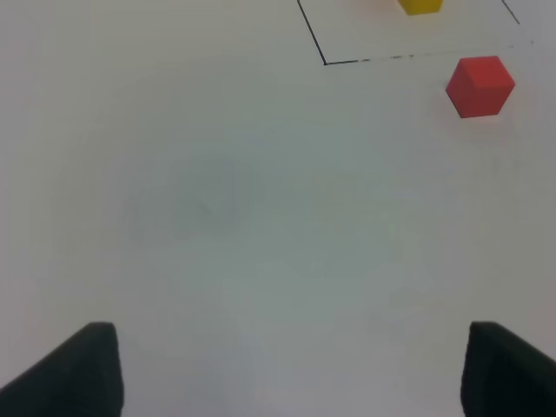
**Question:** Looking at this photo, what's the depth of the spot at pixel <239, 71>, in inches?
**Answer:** 19.5 inches

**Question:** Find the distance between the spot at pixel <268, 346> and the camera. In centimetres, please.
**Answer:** 34.6 centimetres

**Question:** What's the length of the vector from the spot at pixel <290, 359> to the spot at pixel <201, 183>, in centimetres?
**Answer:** 15.5 centimetres

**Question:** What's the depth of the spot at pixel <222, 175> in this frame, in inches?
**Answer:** 16.7 inches

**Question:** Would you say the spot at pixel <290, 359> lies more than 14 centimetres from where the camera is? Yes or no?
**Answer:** yes

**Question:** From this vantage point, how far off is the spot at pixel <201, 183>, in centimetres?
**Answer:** 41.8 centimetres

